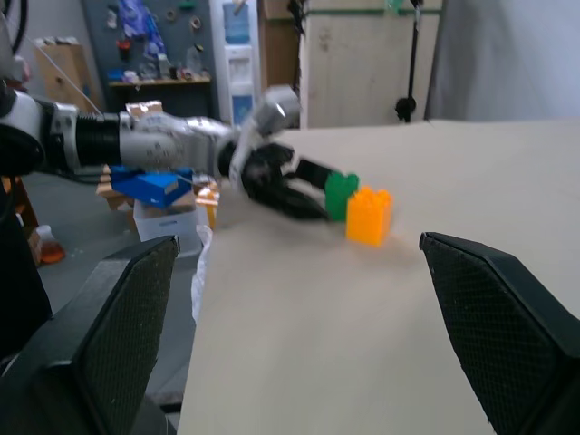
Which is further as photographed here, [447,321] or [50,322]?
[447,321]

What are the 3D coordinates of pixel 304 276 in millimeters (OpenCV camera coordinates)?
(17, 47, 278)

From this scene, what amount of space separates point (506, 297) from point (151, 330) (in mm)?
74

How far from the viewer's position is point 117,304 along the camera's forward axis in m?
0.066

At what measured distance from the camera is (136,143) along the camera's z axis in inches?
15.31

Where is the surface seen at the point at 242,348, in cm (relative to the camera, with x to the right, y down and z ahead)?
(-2.5, 8.0, 21.6)

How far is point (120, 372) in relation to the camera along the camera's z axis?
66 mm

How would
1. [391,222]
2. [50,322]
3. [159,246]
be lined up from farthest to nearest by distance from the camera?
[391,222] → [159,246] → [50,322]

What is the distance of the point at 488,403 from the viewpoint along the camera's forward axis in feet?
0.238

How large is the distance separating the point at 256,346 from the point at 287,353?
0.065 ft

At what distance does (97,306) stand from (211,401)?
146 millimetres

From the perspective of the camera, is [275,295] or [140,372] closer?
[140,372]

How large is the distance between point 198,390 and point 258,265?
0.390 ft

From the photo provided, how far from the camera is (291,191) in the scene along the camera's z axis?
364mm

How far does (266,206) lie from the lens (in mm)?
384

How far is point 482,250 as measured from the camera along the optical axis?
80 mm

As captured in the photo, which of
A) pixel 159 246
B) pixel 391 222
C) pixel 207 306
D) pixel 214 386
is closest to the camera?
pixel 159 246

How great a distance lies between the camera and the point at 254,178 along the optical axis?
0.372m

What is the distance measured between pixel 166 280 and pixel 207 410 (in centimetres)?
12.1

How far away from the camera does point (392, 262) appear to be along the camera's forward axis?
0.294 metres

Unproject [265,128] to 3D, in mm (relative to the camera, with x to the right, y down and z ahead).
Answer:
(-19, -91, 368)

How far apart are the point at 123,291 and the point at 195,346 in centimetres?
16.4

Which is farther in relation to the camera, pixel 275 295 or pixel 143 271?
pixel 275 295
